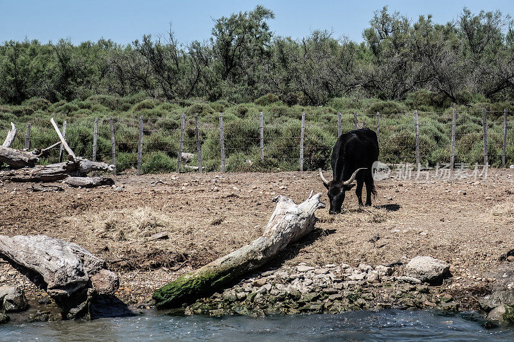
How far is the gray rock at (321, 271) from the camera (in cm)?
1368.0
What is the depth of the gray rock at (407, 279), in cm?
1304.7
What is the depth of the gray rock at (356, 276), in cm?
1332.8
